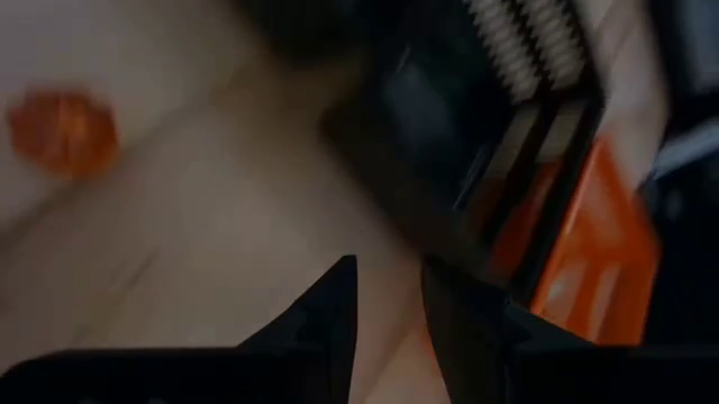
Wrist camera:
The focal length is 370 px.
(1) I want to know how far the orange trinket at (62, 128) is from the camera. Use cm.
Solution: Estimated at 9.7 cm.
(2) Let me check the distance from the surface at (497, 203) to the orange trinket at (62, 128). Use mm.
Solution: Straight line: 176 mm.
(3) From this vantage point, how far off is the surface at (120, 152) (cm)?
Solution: Its depth is about 11.0 cm.
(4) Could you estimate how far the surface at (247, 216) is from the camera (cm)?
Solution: Depth: 13.4 cm.
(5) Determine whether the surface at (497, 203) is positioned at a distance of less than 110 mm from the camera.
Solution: no
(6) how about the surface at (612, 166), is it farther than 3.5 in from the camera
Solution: yes
